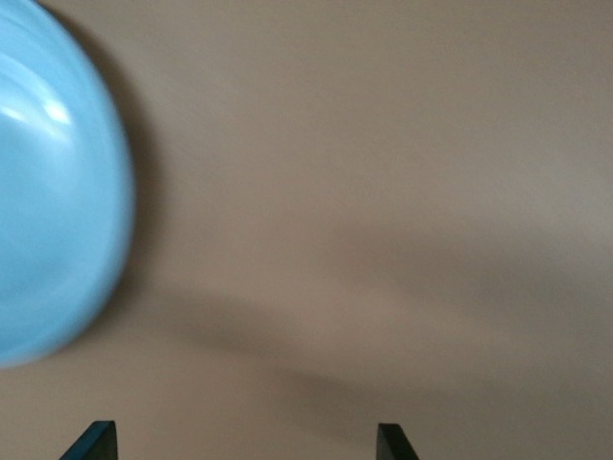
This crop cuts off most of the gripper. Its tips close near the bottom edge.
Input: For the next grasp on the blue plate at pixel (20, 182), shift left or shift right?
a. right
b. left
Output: b. left
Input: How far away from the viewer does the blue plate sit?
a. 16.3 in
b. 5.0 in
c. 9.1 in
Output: c. 9.1 in
